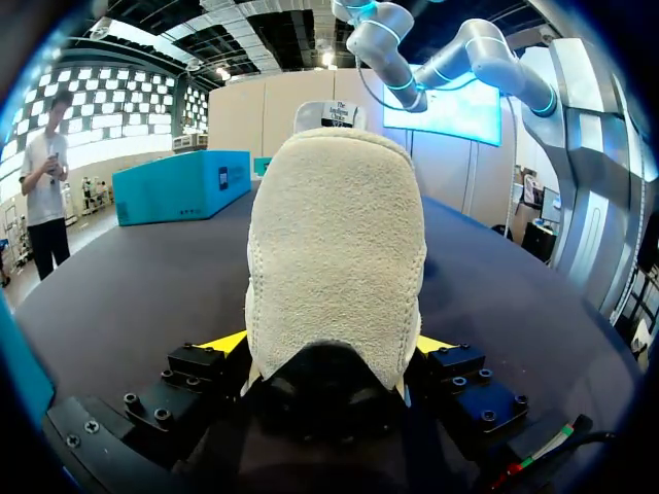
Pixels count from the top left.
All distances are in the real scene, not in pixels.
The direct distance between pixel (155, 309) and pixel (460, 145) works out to 2.672 m.
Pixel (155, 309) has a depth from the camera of 0.150 m.
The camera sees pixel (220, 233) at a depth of 0.328 m.
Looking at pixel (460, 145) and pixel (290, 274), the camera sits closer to pixel (290, 274).
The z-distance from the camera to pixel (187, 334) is 0.133 m.
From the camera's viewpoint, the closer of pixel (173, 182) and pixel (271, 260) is pixel (271, 260).
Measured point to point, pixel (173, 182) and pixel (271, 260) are 0.440 m apart.
